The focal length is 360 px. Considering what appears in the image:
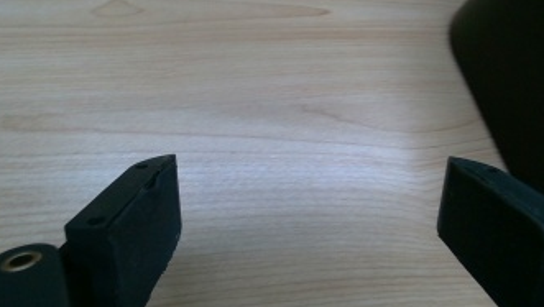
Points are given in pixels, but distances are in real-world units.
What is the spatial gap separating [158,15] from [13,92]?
67 mm

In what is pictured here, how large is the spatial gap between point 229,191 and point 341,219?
4.5 cm

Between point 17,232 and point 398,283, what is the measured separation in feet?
0.442

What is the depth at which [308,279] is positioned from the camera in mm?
127

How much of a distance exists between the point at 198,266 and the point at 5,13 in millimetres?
133

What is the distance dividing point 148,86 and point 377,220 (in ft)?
0.354

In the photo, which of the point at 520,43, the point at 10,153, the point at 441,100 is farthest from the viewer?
the point at 441,100

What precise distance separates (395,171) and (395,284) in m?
0.046

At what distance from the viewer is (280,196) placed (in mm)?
139

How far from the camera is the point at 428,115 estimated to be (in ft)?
0.548

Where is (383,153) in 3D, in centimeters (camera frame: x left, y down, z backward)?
(-4.8, 0.0, -15.4)

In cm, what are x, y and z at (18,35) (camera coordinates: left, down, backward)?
(10.4, -4.9, -14.7)

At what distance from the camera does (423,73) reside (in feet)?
0.581

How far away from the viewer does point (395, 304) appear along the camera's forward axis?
0.129 metres

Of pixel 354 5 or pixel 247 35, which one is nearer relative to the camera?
pixel 247 35

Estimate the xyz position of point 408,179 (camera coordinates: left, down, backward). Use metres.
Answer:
(-0.058, 0.011, -0.151)

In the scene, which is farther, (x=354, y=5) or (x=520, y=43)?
(x=354, y=5)

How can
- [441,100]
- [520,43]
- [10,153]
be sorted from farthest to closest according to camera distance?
1. [441,100]
2. [520,43]
3. [10,153]

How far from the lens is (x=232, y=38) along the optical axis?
0.541 ft

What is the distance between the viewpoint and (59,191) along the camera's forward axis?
12.5cm

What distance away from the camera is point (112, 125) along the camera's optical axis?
138 millimetres

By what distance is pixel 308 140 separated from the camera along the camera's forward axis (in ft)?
0.493
